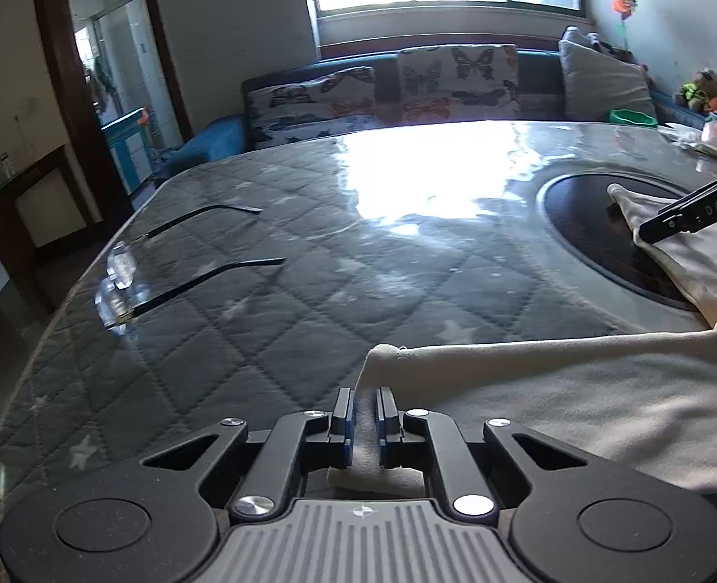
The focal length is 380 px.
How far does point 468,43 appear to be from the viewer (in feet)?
5.79

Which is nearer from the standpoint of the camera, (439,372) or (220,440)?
(220,440)

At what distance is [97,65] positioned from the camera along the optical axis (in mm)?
2492

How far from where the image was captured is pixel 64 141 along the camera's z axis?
1.67 m

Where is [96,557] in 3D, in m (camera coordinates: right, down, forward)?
(-0.041, 0.041, 0.036)

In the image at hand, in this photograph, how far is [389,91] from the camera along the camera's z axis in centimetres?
163.0

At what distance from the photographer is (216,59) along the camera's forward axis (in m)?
1.58

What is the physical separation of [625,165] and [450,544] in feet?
1.64

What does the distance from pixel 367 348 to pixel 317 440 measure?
0.11 m

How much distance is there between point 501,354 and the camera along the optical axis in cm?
16.4

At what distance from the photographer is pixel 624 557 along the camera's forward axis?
0.04 m

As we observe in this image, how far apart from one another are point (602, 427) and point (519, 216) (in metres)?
0.21

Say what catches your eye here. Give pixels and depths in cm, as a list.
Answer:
- quilted table cover [235, 315]: 24.4 cm
- cream garment [590, 406]: 14.1 cm

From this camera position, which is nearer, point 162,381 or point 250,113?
point 162,381

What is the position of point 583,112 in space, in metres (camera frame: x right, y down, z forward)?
(1.156, -0.942, 1.520)

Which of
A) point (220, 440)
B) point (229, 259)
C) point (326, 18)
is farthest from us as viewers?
point (326, 18)

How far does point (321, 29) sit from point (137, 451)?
2553mm

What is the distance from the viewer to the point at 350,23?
1973mm
